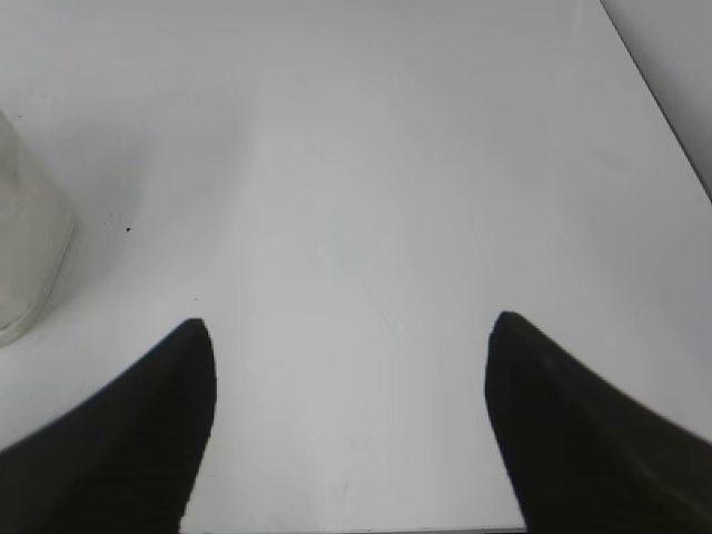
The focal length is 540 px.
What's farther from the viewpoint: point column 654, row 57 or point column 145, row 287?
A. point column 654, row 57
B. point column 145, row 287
A. point column 654, row 57
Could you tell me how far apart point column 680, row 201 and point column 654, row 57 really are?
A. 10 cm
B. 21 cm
B. 21 cm
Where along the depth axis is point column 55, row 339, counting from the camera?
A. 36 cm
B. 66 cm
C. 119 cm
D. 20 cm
A. 36 cm
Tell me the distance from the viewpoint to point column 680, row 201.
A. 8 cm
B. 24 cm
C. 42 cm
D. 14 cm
C. 42 cm
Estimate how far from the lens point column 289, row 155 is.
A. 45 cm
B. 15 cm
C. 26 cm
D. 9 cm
A. 45 cm
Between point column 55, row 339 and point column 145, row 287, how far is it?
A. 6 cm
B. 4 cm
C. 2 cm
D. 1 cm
A. 6 cm
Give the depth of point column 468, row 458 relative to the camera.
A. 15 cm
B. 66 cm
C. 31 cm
C. 31 cm
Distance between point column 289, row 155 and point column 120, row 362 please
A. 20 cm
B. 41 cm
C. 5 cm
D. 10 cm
A. 20 cm
